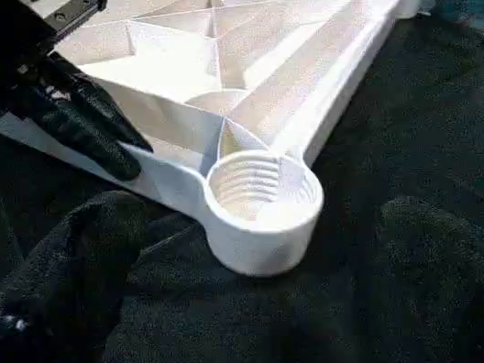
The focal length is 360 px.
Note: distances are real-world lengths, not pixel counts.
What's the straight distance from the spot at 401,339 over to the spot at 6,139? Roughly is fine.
About 29 centimeters.
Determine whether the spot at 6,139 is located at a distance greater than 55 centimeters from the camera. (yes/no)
No.
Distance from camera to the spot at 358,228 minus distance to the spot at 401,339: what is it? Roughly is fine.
About 5 centimeters.
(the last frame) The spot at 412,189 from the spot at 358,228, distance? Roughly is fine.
About 6 centimeters.
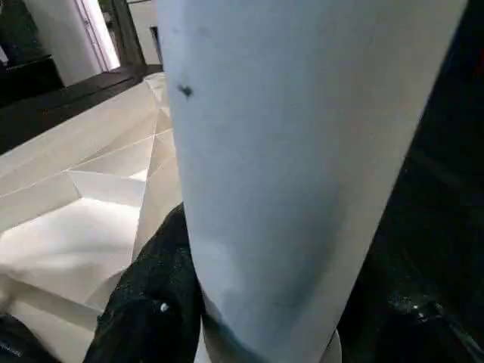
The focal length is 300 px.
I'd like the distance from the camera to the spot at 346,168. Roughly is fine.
About 5 centimeters.
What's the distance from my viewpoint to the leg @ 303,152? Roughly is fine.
About 4 centimeters.
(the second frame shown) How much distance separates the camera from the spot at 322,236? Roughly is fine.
About 5 centimeters.
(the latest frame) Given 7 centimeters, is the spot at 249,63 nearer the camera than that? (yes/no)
Yes.
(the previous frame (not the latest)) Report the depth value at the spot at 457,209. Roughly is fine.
About 24 centimeters.
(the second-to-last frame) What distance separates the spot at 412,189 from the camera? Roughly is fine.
About 25 centimeters.
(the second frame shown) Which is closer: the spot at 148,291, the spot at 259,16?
The spot at 259,16.
